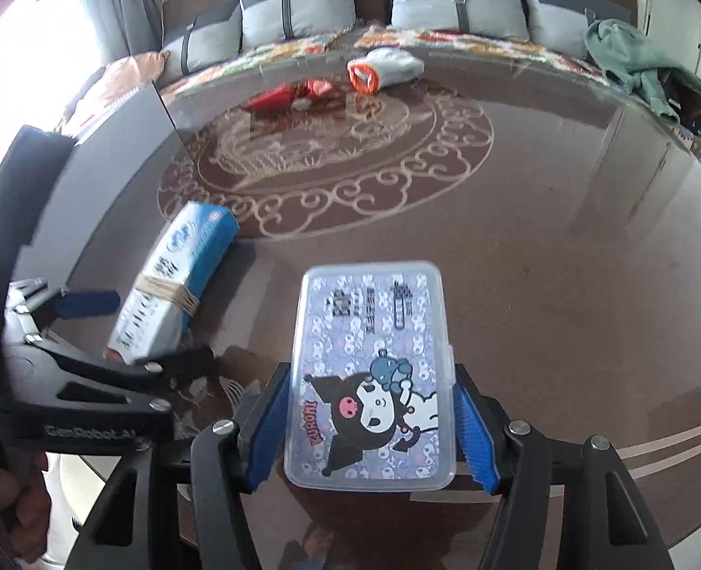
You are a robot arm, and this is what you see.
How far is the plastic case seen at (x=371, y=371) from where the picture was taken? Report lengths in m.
0.103 m
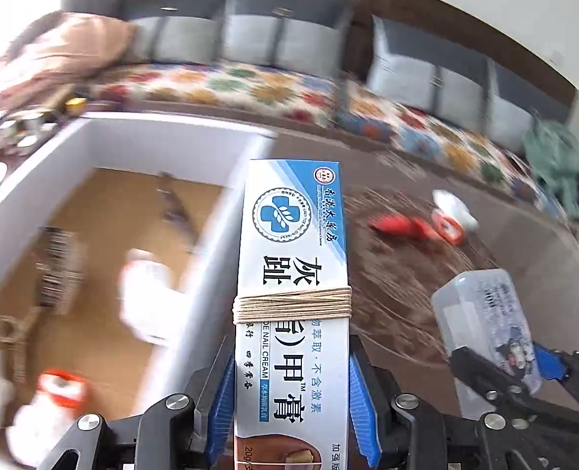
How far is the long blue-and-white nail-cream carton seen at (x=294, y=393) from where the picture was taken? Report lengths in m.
0.093 m
